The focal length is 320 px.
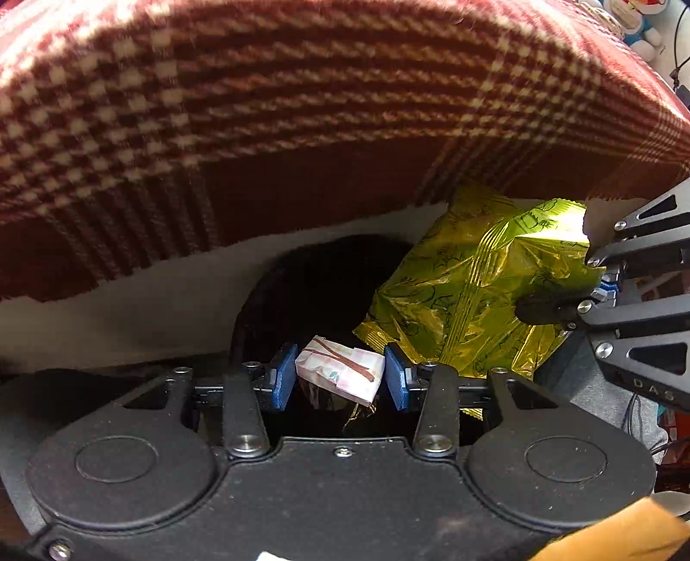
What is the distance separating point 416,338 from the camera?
183 mm

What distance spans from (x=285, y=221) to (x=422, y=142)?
85 millimetres

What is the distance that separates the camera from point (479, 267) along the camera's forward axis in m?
0.14

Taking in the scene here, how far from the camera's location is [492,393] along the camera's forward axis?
0.268 ft

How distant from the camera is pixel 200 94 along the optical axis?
0.293 feet

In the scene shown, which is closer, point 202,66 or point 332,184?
point 202,66

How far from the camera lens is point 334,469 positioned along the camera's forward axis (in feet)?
0.17

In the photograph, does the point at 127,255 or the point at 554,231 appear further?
the point at 127,255

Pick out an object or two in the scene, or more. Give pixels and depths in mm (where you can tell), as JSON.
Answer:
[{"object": "small white paper packet", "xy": [340, 373], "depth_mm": 140}, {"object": "blue plush toy", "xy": [634, 21]}]

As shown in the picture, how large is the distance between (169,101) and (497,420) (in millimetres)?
139

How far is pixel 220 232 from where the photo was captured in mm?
165

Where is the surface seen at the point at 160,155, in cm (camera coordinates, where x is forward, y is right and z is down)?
(10.5, -7.1, -4.5)

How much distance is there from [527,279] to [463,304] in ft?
0.12

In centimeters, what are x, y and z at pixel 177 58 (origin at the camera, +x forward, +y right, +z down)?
(7.4, -5.1, -6.6)

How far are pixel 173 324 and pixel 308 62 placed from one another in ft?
1.39

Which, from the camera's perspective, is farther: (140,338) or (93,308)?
(140,338)

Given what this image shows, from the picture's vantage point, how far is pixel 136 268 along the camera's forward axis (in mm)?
162

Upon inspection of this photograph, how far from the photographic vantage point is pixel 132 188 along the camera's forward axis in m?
0.11
